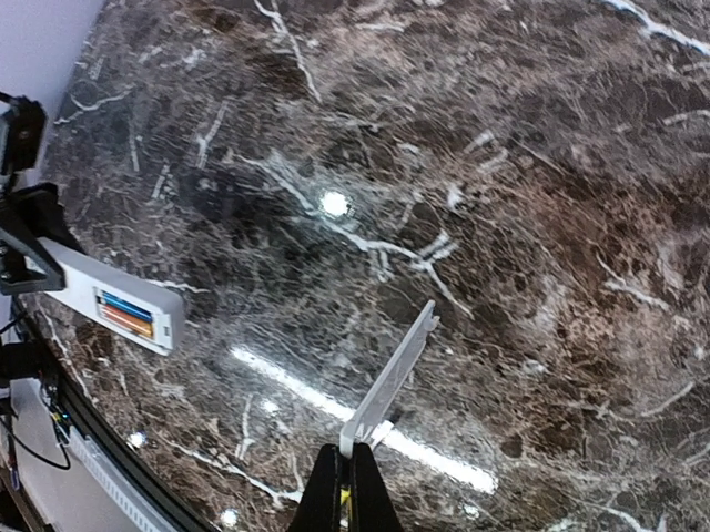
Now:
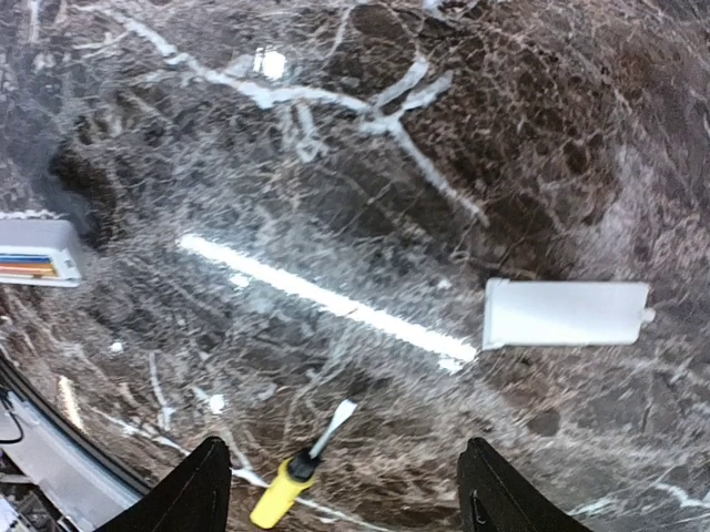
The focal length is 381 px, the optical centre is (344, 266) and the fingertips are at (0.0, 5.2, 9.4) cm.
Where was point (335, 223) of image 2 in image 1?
[393, 315]
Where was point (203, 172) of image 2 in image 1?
[321, 280]
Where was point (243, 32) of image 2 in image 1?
[354, 207]
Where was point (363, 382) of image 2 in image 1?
[398, 414]
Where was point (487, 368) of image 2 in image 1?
[473, 404]
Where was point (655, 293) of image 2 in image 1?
[574, 357]
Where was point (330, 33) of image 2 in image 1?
[400, 215]
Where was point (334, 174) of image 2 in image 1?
[396, 289]
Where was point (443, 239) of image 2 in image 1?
[449, 326]
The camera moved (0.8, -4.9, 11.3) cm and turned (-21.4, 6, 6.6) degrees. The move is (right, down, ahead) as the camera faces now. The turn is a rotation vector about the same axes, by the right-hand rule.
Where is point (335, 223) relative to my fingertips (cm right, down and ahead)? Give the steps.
Match in image 1: (393, 315)
Lens distortion: small
Without the rotation = (393, 315) rotated by (21.4, -6, -6.6) degrees = (350, 167)
Parallax in y = 167 − 223 = -56 px
Pixels from centre = 167 − 266 = -99 px
Depth = (focal length × move down − pixels from centre × move ahead) ÷ parallax = (381 × (-4.9) − (-99) × 11.3) ÷ (-56) = (-1866.9 − (-1118.7)) ÷ (-56) = -748.2 ÷ (-56) = 13.4 cm
Right of the camera = (x − centre x) × depth ÷ focal length = (335 − 344) × 13.4 ÷ 381 = -0.3 cm
Down from the camera = (y − centre y) × depth ÷ focal length = (223 − 266) × 13.4 ÷ 381 = -1.5 cm
Offset = (right, down, depth) − fingertips = (-0.3, -1.5, 13.4) − (0.0, 5.2, 9.4) = (-0.3, -6.7, 4.0) cm
Would closing now pinch that exact spot? no
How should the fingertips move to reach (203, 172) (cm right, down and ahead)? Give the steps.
Match in image 1: (321, 280)
Lens distortion: too large to triangulate
Depth ≈ 14.5 cm
Right of the camera ≈ -5.7 cm
Down from the camera ≈ -3.9 cm
Offset = (right, down, depth) − fingertips = (-5.7, -3.9, 14.5) − (0.0, 5.2, 9.4) = (-5.7, -9.1, 5.1) cm
Would closing now pinch that exact spot? no
